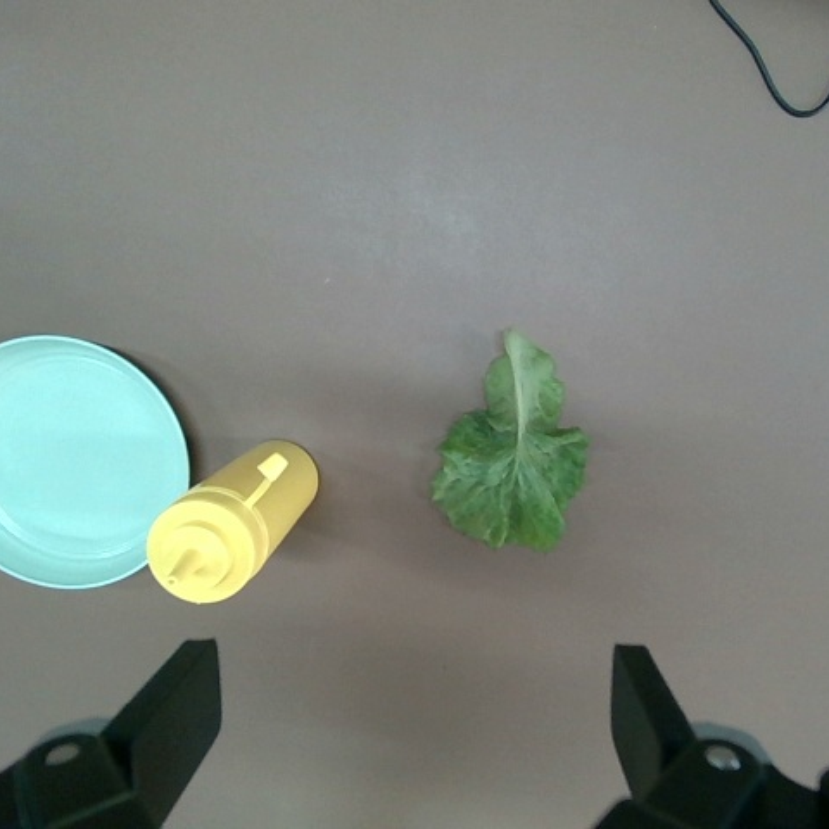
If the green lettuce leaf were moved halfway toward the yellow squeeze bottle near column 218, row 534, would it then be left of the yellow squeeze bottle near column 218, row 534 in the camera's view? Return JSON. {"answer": "no"}
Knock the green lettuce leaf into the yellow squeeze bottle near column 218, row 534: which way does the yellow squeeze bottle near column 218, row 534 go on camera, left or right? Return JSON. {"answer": "left"}
